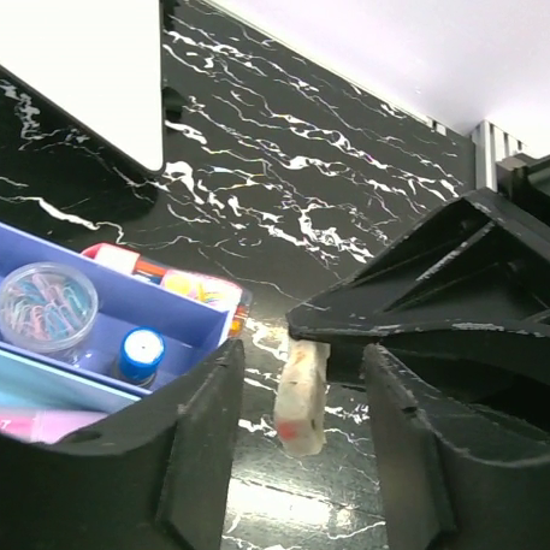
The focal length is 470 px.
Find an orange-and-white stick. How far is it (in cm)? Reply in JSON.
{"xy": [171, 279], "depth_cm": 35.6}
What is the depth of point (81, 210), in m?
0.392
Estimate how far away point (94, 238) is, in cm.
38.8
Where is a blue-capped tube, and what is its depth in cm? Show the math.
Position in the image: (143, 356)
Endpoints: (121, 348), (159, 363)
Span in pixels = sqrt((159 - 121)^2 + (363 - 348)^2) = 41 px
True span ≈ 2.5 cm
Distance from the camera = focal length * true span / span in pixels = 470 * 2.5 / 41 = 28.7 cm
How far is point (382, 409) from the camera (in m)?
0.123
